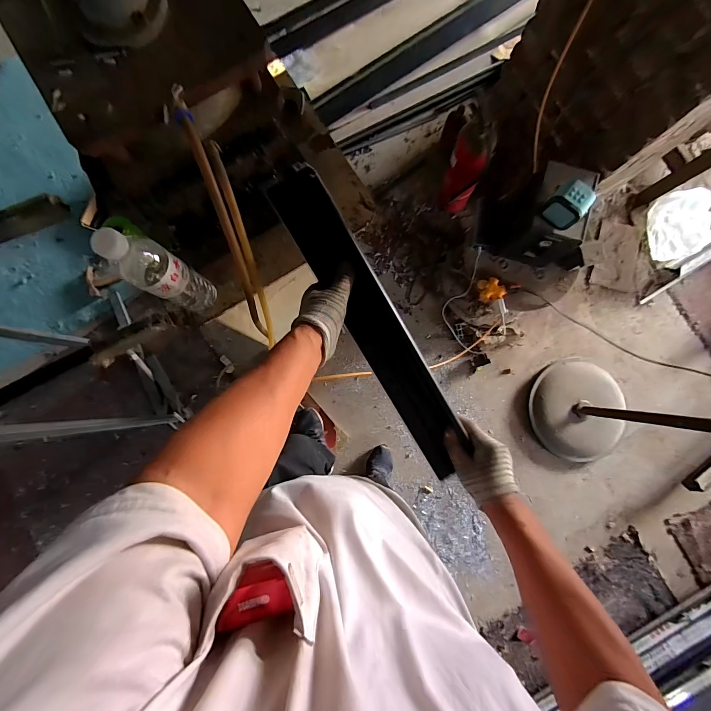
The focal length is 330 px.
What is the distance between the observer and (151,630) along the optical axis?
166mm

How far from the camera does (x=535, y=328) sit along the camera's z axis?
4.661 feet

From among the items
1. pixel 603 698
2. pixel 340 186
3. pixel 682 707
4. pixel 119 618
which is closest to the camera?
pixel 119 618

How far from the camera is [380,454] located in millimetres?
1325

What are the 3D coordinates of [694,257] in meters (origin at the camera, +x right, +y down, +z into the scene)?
(1.432, -0.416, 1.389)

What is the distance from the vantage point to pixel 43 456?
1332mm

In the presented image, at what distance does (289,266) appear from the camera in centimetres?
58.3

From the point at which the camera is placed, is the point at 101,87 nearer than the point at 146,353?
Yes

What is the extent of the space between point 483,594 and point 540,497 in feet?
1.563

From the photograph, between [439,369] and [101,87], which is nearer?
[101,87]

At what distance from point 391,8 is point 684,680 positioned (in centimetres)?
297.9

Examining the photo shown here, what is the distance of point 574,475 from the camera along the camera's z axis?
138.8 centimetres

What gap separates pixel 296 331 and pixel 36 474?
1.588 metres

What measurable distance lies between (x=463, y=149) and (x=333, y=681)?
1.356 metres

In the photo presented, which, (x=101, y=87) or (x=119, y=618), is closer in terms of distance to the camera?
(x=119, y=618)

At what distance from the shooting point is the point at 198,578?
20.6cm

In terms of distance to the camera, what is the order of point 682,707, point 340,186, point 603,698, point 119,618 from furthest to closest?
1. point 682,707
2. point 340,186
3. point 603,698
4. point 119,618

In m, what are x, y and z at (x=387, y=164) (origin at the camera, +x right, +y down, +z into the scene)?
(0.145, -0.865, 1.493)

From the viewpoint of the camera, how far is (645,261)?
57.57 inches

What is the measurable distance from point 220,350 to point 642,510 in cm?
189.8

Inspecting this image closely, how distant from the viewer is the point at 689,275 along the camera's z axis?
1406mm

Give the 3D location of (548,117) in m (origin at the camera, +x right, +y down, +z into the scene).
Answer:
(0.595, -0.734, 1.016)

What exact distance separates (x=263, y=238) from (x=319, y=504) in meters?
0.426
